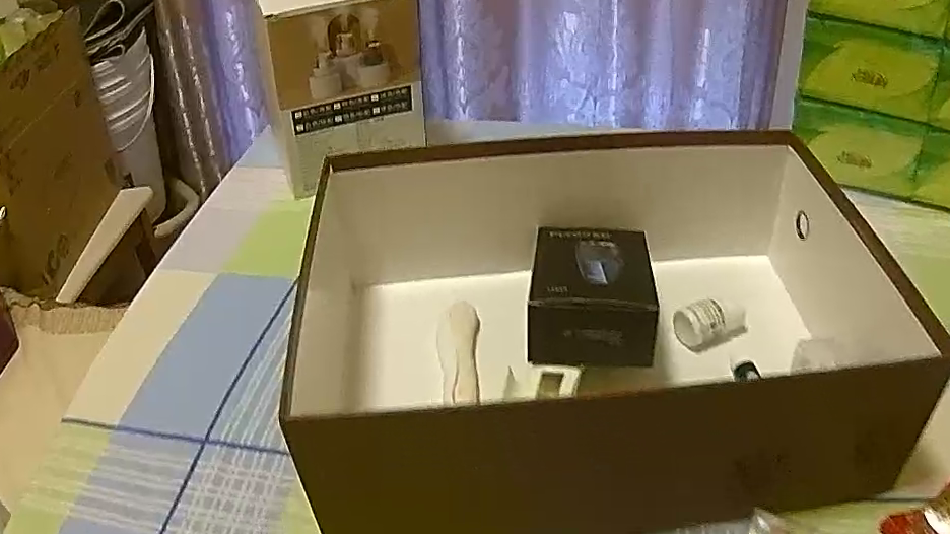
Operator: Which way, up or down in the image, would the black box at pixel (594, 299) have to slide to end up at the brown box at pixel (673, 442)?
Robot: Down
Operator: Horizontal centring check: should the brown box at pixel (673, 442) move left or right, with the camera held still?
Robot: Left
Operator: Quick check: is the black box at pixel (594, 299) narrow enough for fingers that open to 5 centimeters?
Robot: No
